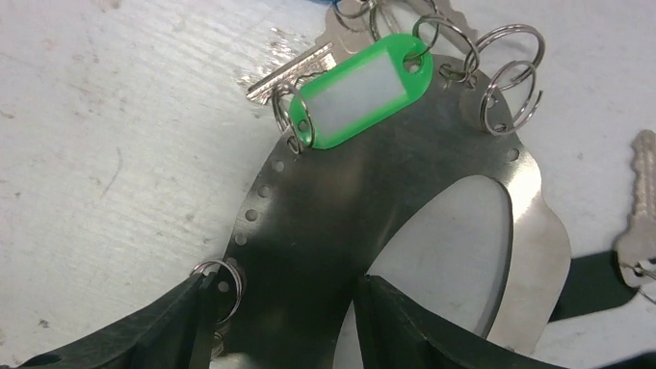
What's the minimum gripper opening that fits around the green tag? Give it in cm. 2.1 cm
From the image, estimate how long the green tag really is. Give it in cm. 4.8 cm
